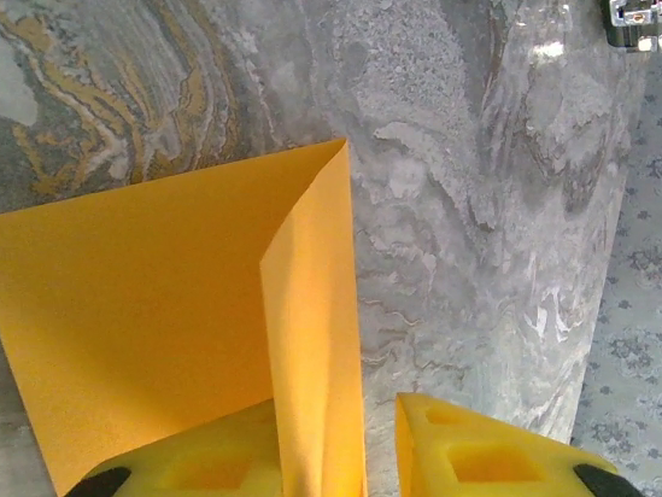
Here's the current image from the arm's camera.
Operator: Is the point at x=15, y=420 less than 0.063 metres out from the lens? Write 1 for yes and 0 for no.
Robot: 0
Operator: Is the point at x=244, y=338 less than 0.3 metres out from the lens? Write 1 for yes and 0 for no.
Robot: 1
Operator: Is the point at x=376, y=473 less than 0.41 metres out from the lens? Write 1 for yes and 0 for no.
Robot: 1
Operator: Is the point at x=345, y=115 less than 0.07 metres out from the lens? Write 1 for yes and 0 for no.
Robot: 0
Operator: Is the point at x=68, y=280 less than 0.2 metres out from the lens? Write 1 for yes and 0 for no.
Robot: 1
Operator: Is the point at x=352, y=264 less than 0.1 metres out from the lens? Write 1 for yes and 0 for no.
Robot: 0
